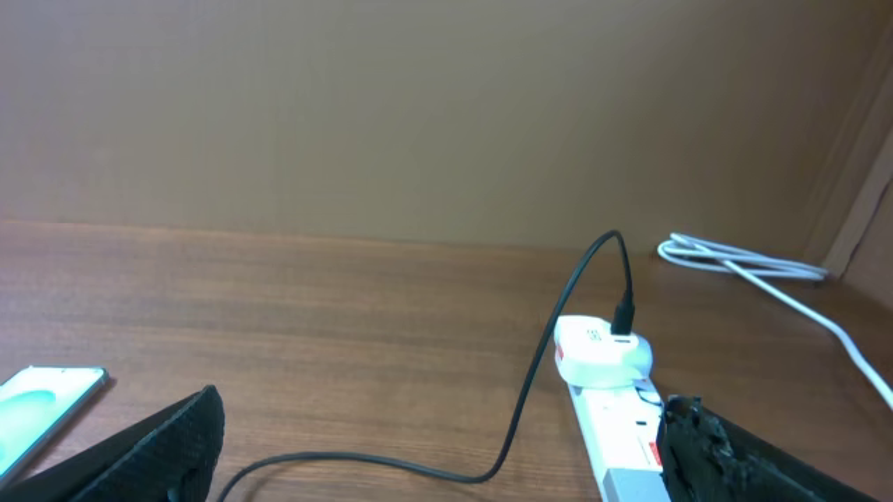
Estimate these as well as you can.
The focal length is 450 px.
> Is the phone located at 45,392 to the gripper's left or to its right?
left
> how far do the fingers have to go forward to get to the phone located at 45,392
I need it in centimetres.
18.5 centimeters
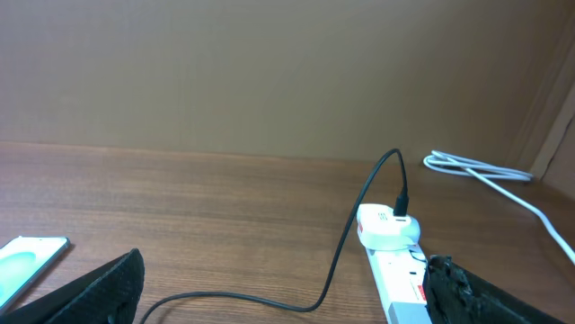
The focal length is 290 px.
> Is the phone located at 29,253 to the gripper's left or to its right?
left
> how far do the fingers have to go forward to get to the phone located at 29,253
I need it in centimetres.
18.5 centimeters
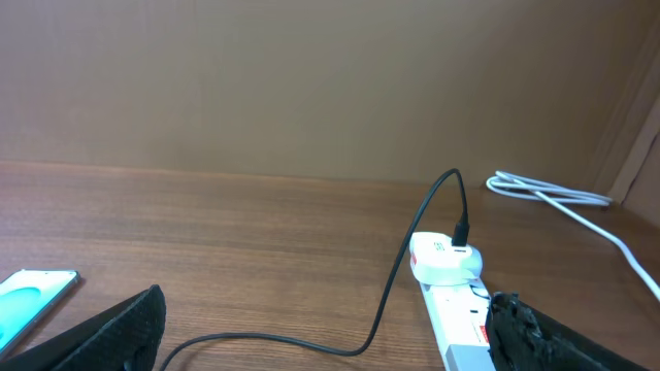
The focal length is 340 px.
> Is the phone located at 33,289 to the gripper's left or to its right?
left
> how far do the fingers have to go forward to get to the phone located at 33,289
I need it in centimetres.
18.5 centimeters
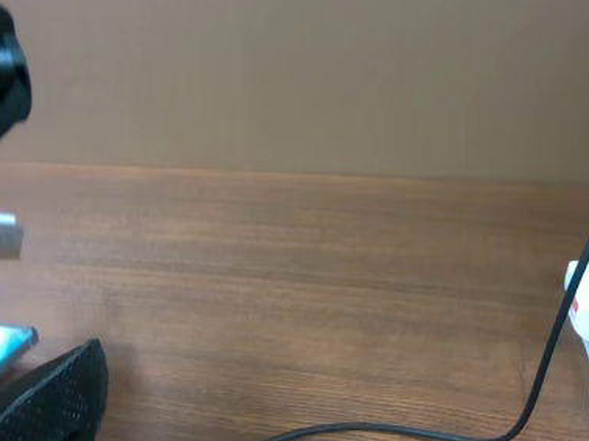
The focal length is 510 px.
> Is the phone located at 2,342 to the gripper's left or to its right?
left
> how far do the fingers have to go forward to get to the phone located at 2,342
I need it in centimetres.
19.0 centimeters
